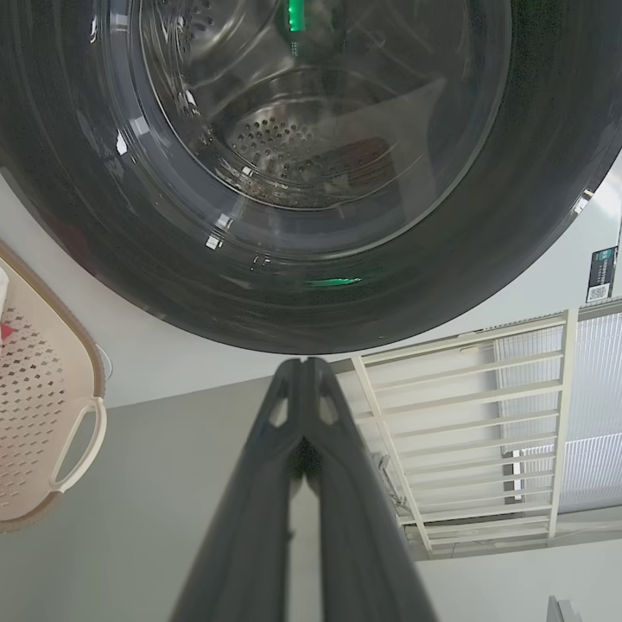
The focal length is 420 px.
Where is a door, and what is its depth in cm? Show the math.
Position in the image: (35, 173)
Opposite edges: (4, 177), (605, 177)
Apparent span = 605 − 4 = 601 px
True span ≈ 49.6 cm
Depth = focal length × true span ÷ apparent span = 420 × 49.6 ÷ 601 = 34.7 cm
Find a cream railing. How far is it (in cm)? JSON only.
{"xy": [467, 423], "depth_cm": 213.8}
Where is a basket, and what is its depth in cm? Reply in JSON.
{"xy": [43, 389], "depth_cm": 52.1}
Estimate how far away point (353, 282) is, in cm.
42.6
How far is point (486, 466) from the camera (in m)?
2.436
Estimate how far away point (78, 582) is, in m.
0.583
